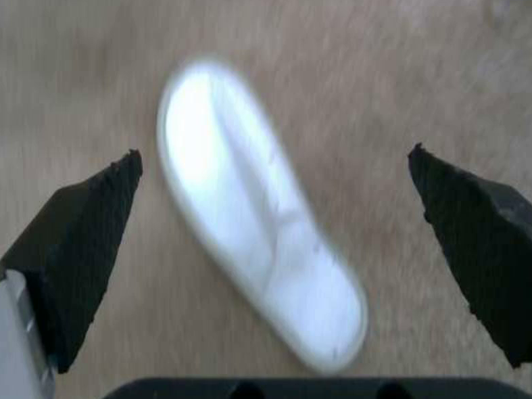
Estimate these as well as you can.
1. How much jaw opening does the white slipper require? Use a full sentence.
The breadth of the white slipper is about 9.8 cm.
